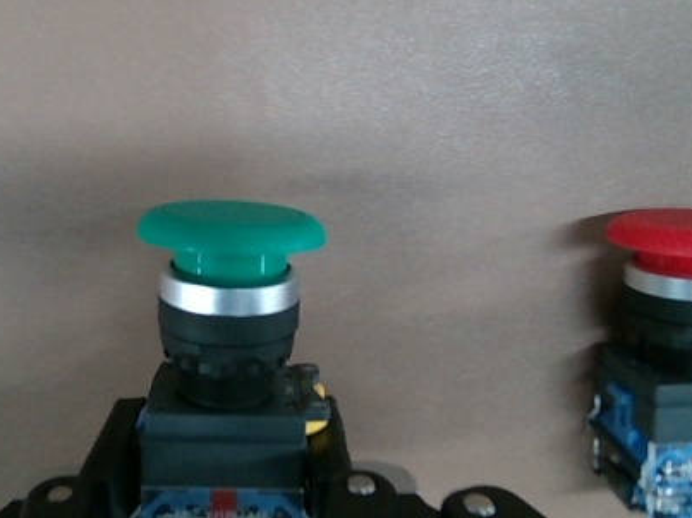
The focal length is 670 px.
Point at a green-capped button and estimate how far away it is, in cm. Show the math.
Position in the image: (224, 240)
Endpoints: (151, 243), (323, 243)
Size in pixels = 323 - 151 = 172 px
Actual size: about 3.3 cm
Depth = focal length * actual size / size in pixels = 670 * 3.3 / 172 = 12.9 cm
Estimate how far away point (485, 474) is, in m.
0.190
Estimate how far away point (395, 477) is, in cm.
18.2
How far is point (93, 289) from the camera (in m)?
0.183
